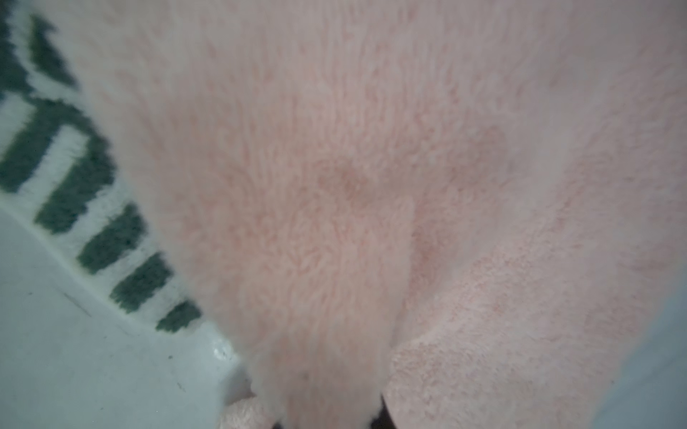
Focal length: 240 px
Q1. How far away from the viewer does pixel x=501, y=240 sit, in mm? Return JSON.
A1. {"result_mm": 92}

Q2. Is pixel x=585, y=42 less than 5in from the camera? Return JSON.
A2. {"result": true}

